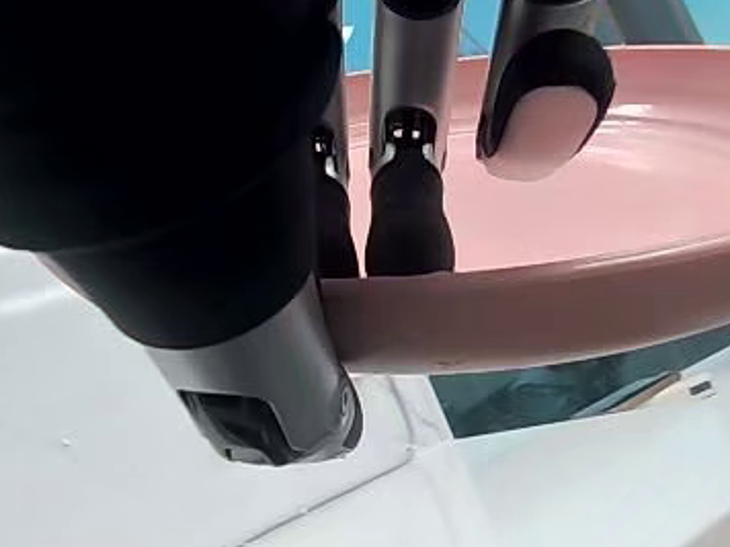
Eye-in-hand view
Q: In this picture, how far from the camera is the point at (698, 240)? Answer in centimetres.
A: Depth: 8.5 centimetres.
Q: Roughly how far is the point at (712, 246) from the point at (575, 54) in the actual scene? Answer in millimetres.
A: 41 millimetres
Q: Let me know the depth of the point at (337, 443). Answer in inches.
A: I'd say 3.9 inches.
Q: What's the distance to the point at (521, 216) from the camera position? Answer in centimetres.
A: It's about 19.6 centimetres away.
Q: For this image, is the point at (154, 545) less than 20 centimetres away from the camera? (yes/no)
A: No
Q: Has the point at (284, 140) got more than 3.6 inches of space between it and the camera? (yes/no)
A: No
